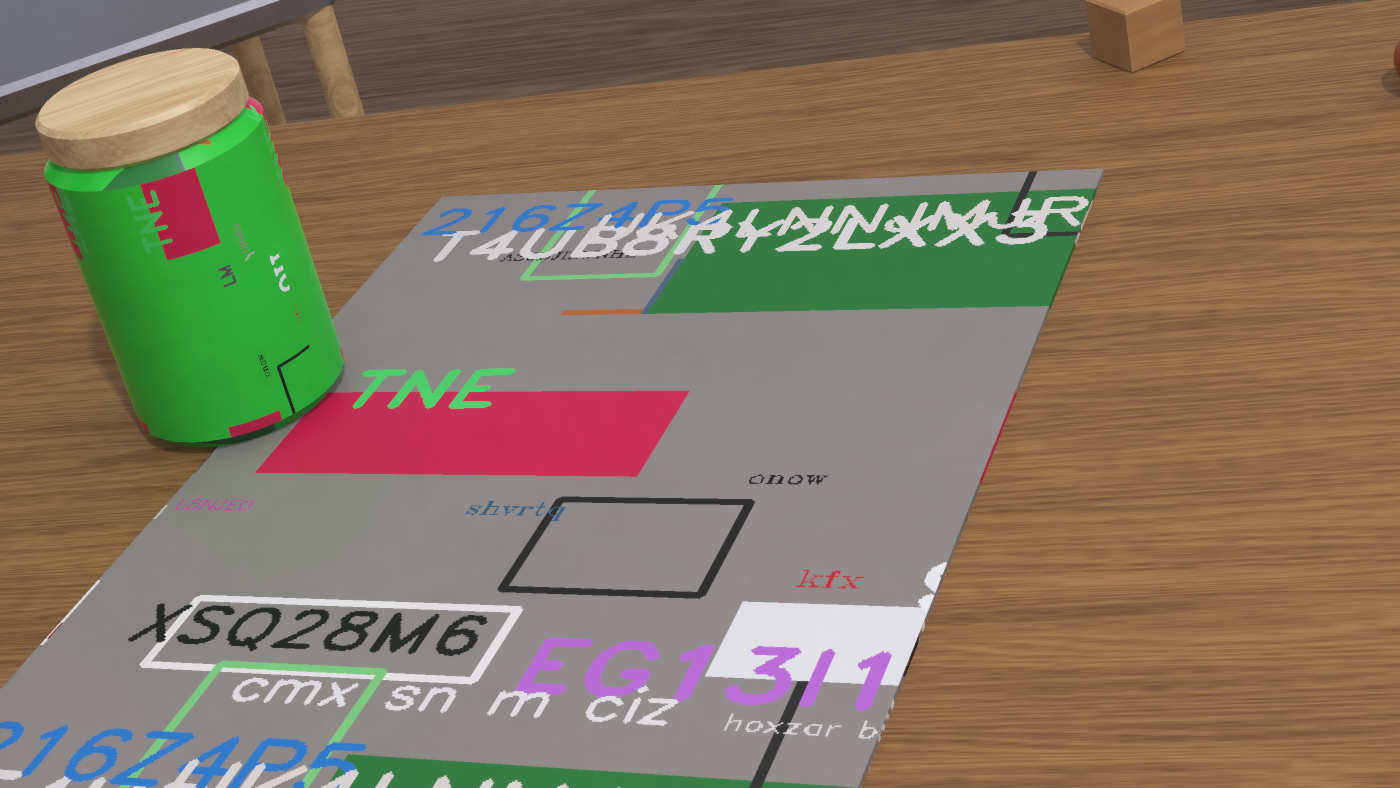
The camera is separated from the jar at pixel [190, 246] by 77.3 centimetres.
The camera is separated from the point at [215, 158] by 76.7 centimetres.
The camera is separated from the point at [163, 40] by 179.7 centimetres.
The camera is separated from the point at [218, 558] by 74.9 centimetres.
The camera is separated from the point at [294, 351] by 80.9 centimetres.
